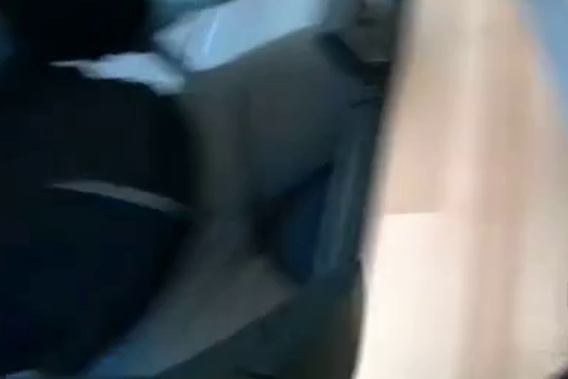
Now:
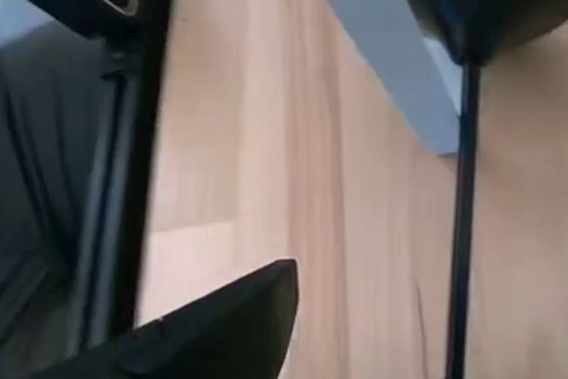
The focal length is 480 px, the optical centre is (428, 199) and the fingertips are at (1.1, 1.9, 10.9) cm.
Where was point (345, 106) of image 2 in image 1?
[531, 143]
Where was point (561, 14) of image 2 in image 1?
out of view
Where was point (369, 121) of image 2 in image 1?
[548, 157]
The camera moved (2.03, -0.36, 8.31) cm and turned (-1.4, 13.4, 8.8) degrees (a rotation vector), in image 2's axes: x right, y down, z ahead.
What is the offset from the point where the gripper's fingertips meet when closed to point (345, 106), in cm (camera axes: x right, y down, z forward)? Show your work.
Match in image 1: (531, 143)
Lens distortion: small
Corrected for the turn = (531, 143) rotated by (1.4, -13.4, -8.8) degrees = (407, 126)
Shift in x = 407 - 345 = 62 px
Pixels from centre = 407 - 428 = -21 px
Depth = (focal length * move right - pixels from centre * move ahead) / shift = (480 * 2.03 - (-21) * 8.31) / 62 = (974.4 - (-174.51)) / 62 = 1148.91 / 62 = 18.5 cm
Right of the camera = (x - centre x) * depth / focal length = (345 - 428) * 18.5 / 480 = -3.2 cm
Down from the camera = (y - centre y) * depth / focal length = (106 - 199) * 18.5 / 480 = -3.6 cm
Offset = (right, down, depth) - fingertips = (-3.2, -3.6, 18.5) - (1.1, 1.9, 10.9) = (-4.3, -5.5, 7.6) cm
Would the fingertips close on that exact spot? no
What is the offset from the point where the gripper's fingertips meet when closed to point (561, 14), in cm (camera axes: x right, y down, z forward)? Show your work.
Match in image 1: out of view, so can't triangulate
Estimated depth: about 14.5 cm
Right of the camera = (x - centre x) * depth / focal length = (561 - 428) * 14.5 / 480 = 4.0 cm
Down from the camera = (y - centre y) * depth / focal length = (14 - 199) * 14.5 / 480 = -5.6 cm
Offset = (right, down, depth) - fingertips = (4.0, -5.6, 14.5) - (1.1, 1.9, 10.9) = (2.9, -7.5, 3.6) cm
Would the fingertips close on that exact spot? no
